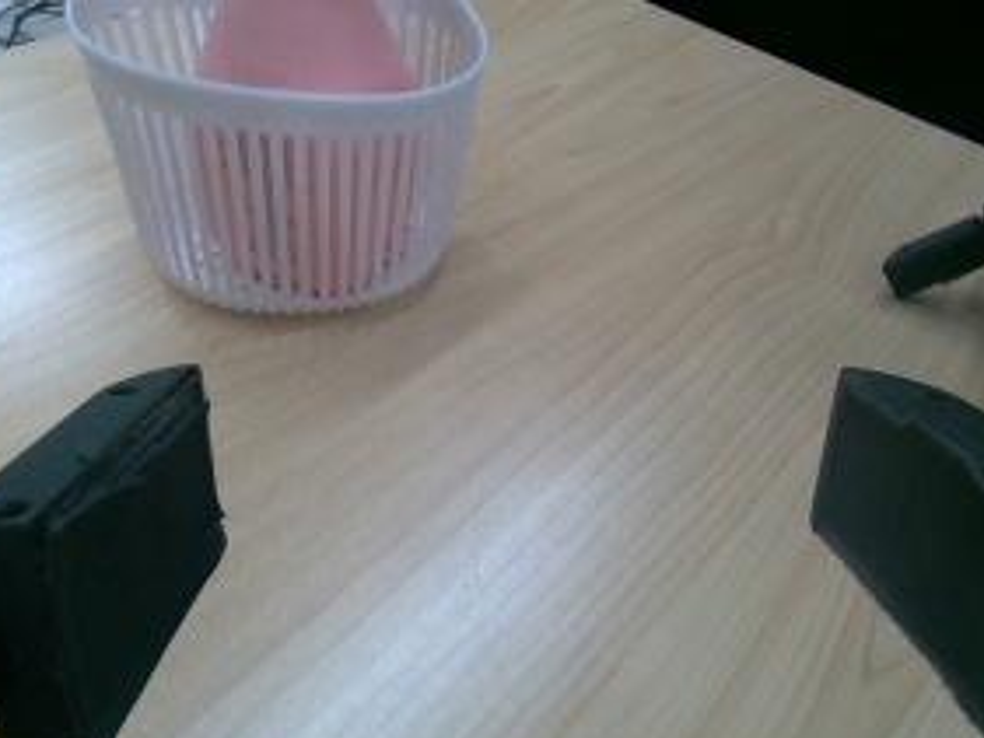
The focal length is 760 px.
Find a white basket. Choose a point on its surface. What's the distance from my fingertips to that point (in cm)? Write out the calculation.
Where the fingertips would meet: at (538, 463), depth ≈ 11.2 cm
White basket: at (292, 187), depth ≈ 24.5 cm
Ahead = object depth - fingertip depth = 24.5 - 11.2 = 13.3 cm
Right of the fingertips ≈ -6.7 cm
Down from the fingertips ≈ -8.2 cm
Total distance = √(ahead² + right² + down²) = √(13.3² + (-6.7)² + (-8.2)²) = 17.0 cm
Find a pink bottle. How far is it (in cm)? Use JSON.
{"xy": [285, 43], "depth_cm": 23.2}
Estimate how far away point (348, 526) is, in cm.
23.8
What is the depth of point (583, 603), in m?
0.229
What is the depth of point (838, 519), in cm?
9.8
